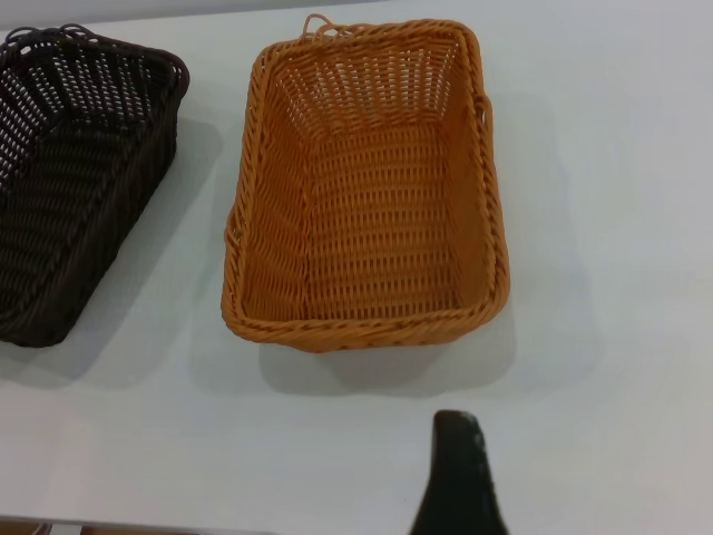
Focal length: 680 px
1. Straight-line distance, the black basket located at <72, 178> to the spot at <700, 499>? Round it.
57 cm
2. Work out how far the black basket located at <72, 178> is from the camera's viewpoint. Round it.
64 cm
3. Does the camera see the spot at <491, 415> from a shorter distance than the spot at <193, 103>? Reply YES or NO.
YES
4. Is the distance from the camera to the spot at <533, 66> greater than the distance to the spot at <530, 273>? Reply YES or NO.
YES
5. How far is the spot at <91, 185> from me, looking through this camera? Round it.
63 cm
